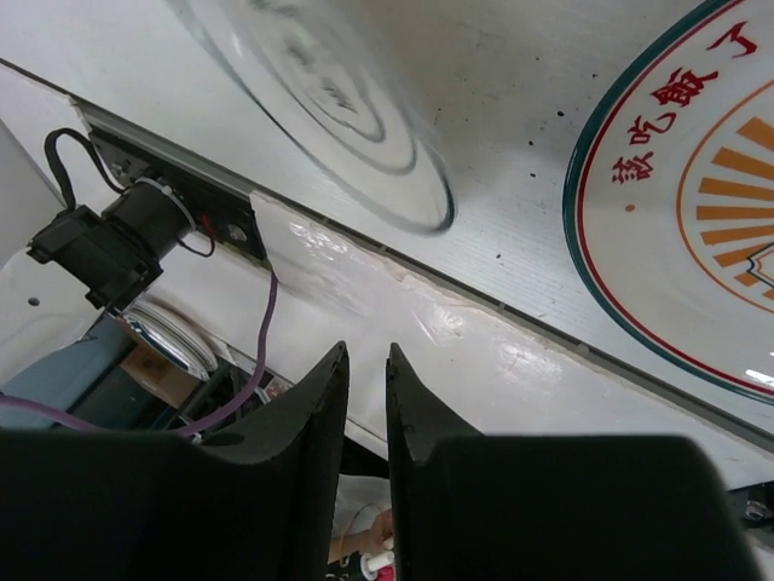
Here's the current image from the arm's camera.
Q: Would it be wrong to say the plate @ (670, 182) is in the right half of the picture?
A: no
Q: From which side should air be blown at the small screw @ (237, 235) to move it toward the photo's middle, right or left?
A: left
